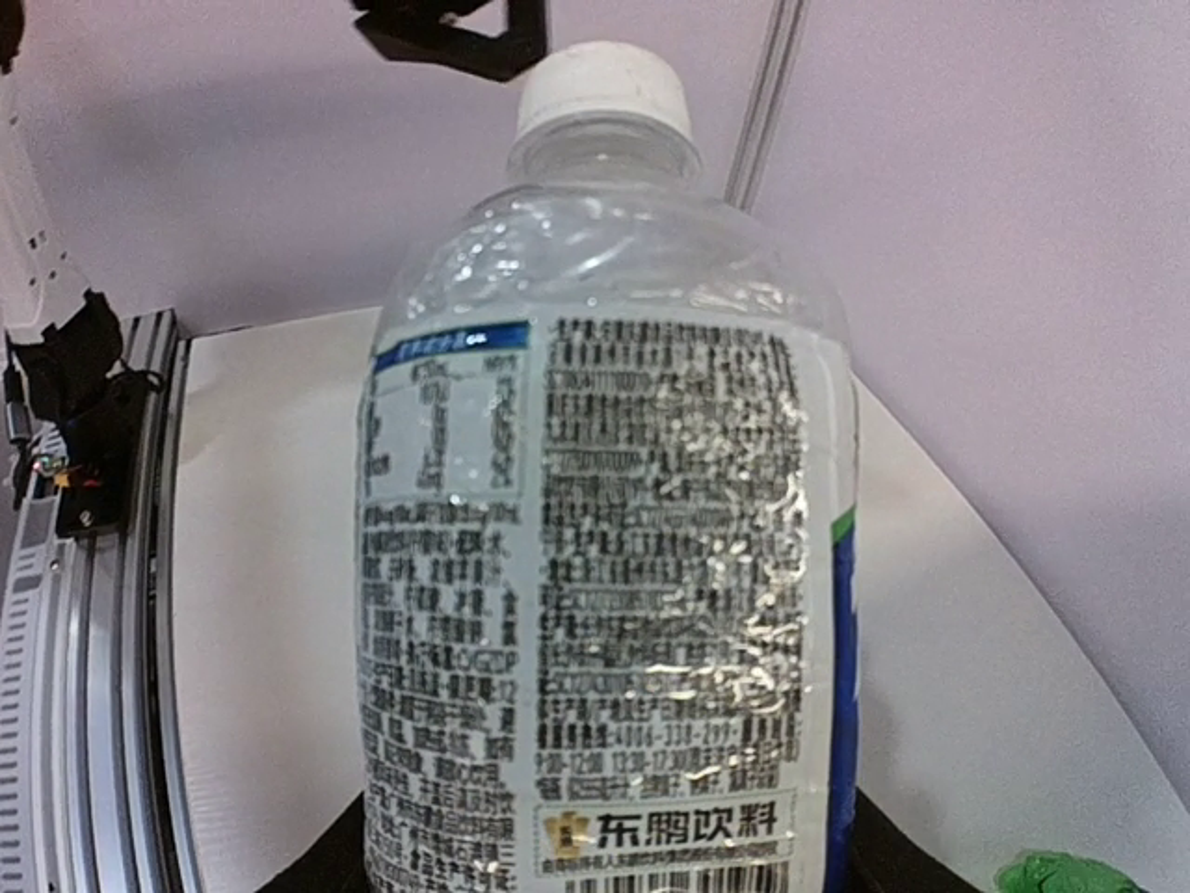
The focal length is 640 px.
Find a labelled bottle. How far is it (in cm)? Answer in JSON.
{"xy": [605, 618], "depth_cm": 5.6}
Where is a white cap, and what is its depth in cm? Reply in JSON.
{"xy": [601, 75], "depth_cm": 8.8}
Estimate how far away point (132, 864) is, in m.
0.247
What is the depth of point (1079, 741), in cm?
38.0
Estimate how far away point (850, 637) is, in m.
0.060
